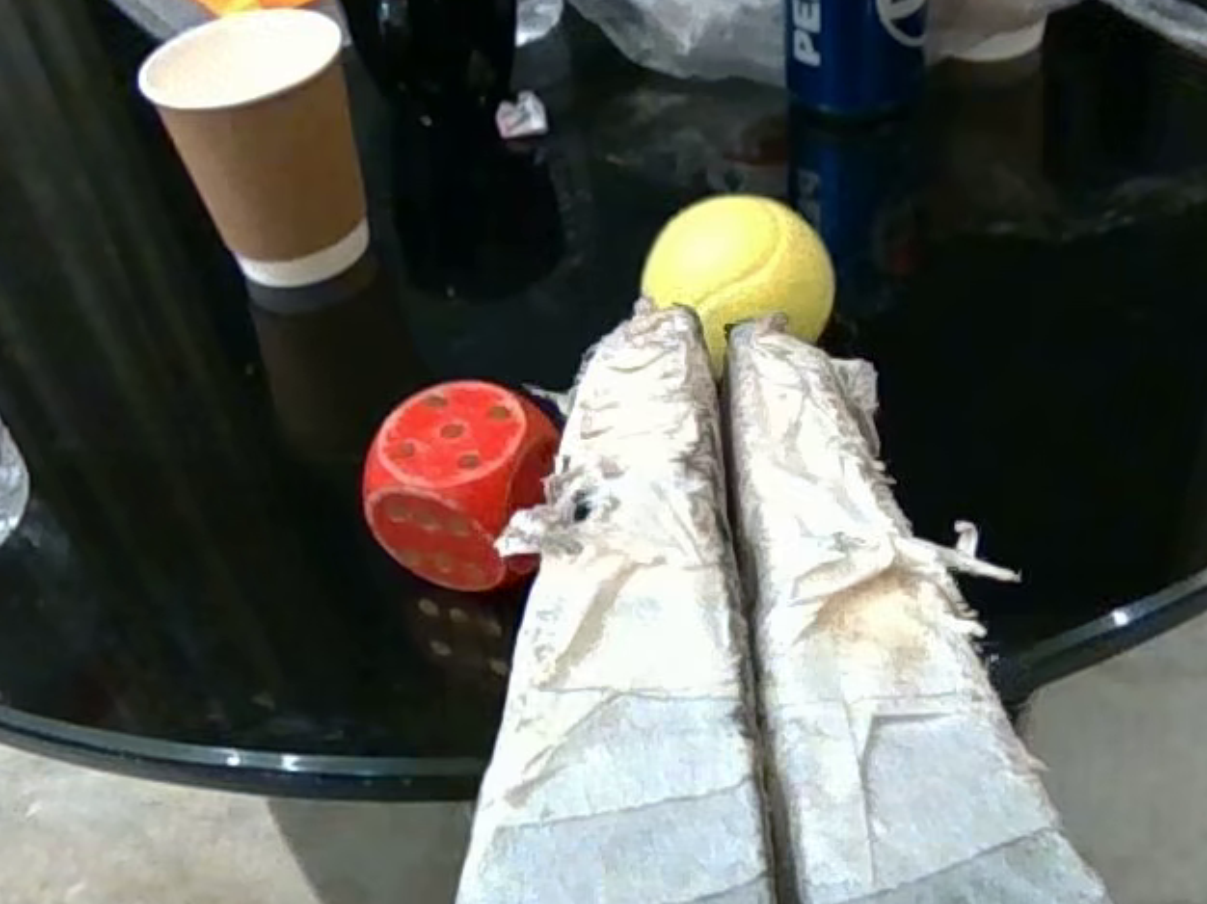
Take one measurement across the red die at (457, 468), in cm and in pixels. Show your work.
Actual size ≈ 6.5 cm
Edge pixels: (435, 585), (475, 381)
Size in pixels = √((475 - 435)² + (585 - 381)²) = 208 px
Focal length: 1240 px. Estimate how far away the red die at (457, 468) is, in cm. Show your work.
Distance = focal length · actual size / size in pixels = 1240 · 6.5 / 208 = 38.8 cm
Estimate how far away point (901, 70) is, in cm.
56.8
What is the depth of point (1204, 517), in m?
0.39
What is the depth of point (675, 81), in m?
0.62
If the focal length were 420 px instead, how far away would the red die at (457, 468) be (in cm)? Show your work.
Distance = focal length · actual size / size in pixels = 420 · 6.5 / 208 = 13.1 cm
